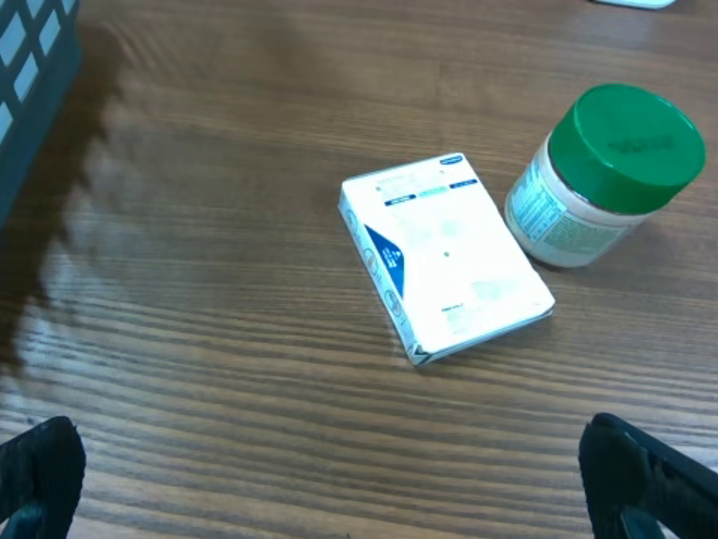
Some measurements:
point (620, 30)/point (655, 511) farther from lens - point (620, 30)
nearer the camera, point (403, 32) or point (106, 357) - point (106, 357)
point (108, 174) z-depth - 11.1 in
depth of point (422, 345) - 9.3 in
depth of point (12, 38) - 8.6 in
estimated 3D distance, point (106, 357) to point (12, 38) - 6.2 in
